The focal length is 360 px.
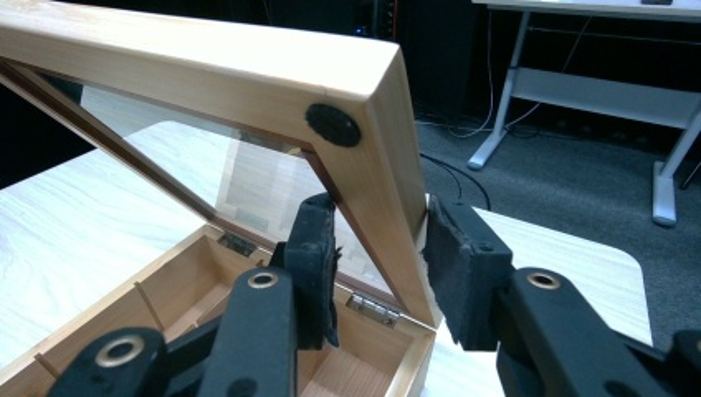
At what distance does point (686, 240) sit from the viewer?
1387 mm

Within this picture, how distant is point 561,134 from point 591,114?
0.658 ft

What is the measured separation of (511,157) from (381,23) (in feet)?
3.446

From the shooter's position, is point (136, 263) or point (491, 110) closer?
point (136, 263)

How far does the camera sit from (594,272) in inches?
15.35

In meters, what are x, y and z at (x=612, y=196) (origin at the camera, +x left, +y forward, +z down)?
(-1.201, 1.631, -0.010)

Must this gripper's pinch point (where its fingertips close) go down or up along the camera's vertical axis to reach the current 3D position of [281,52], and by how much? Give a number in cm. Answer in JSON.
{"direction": "up", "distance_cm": 3.5}

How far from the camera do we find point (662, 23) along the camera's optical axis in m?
1.456

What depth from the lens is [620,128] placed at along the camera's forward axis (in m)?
2.051

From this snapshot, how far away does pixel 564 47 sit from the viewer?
1.705 metres

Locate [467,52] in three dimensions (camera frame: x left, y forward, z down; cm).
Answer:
(-57.4, 175.5, -71.6)

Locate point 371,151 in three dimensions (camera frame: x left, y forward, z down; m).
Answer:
(-0.004, 0.068, -0.009)

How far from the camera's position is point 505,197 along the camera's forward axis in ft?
5.366

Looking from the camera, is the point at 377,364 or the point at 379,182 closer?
the point at 379,182

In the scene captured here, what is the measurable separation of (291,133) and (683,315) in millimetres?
1545

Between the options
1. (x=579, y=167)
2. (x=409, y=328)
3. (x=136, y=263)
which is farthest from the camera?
(x=579, y=167)

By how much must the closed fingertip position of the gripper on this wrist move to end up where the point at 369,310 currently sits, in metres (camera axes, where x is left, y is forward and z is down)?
(-0.005, 0.150, 0.075)

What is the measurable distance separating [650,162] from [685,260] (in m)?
0.774

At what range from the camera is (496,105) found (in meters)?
2.132

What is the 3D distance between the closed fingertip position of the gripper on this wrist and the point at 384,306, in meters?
0.167

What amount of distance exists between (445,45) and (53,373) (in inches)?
76.30

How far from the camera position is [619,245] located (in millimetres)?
1374

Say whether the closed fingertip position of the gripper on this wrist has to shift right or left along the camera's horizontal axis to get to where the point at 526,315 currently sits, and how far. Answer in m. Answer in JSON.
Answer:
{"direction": "right", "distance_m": 0.021}

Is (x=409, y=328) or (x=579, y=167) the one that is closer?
(x=409, y=328)

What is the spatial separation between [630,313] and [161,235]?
1.695 feet

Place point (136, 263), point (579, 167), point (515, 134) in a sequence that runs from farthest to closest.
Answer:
point (515, 134)
point (579, 167)
point (136, 263)

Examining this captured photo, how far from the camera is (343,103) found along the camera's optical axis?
60 mm
